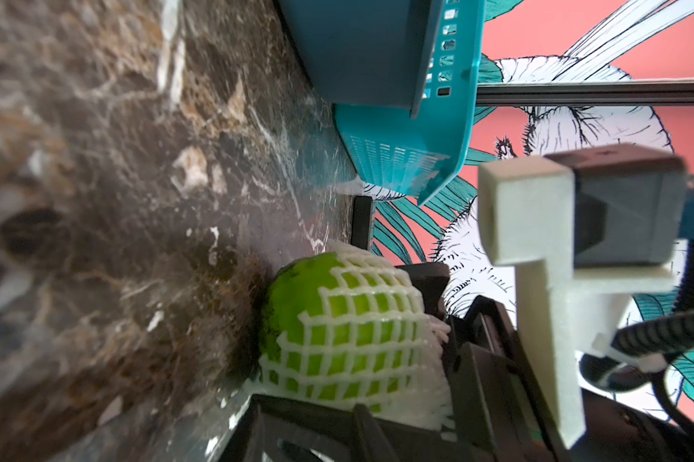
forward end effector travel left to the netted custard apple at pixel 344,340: 0.030 metres
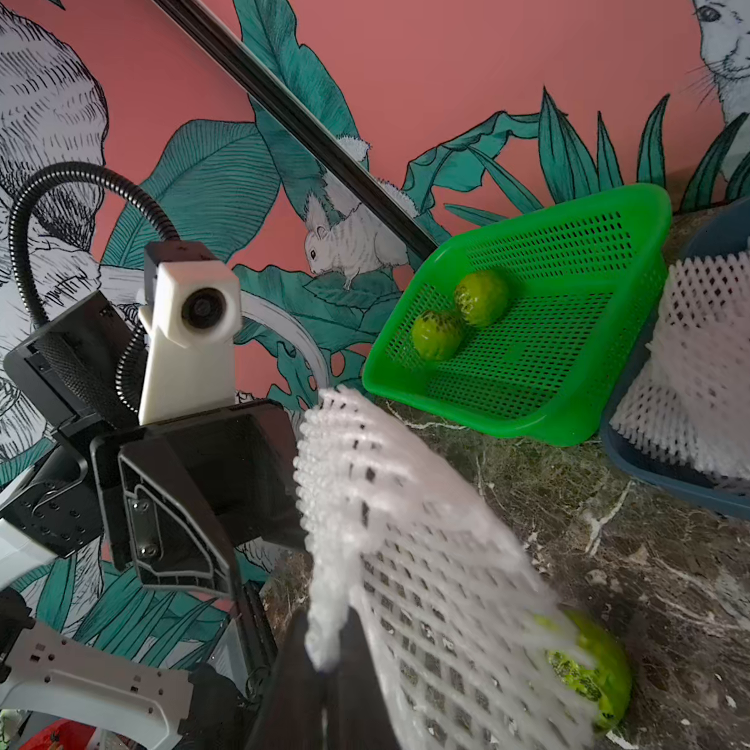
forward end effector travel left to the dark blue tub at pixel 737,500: 0.135 metres
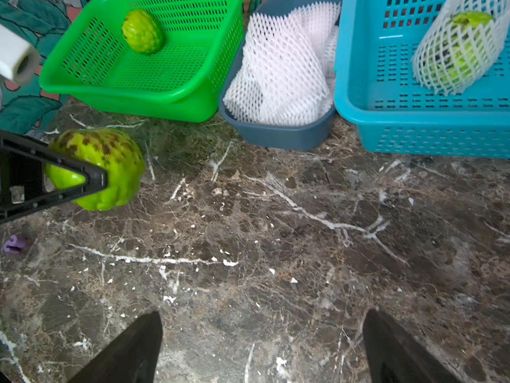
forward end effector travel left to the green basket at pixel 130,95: 0.289 metres
